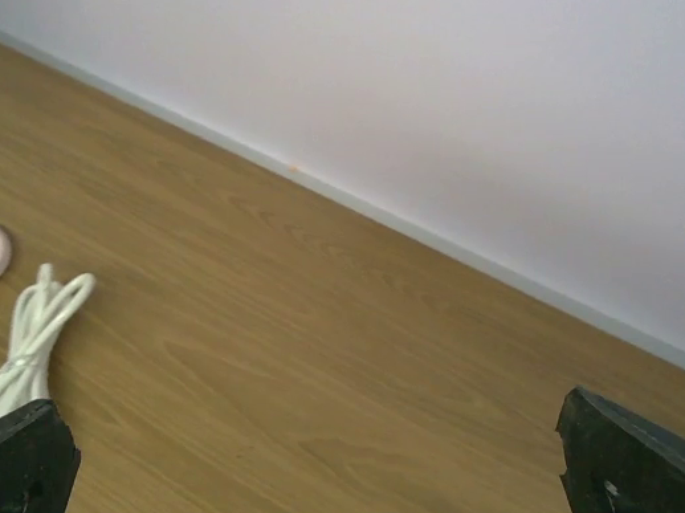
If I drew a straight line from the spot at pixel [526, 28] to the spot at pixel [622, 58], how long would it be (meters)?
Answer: 0.068
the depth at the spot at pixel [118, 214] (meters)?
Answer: 0.494
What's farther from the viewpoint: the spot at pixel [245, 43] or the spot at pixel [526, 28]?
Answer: spot at pixel [245, 43]
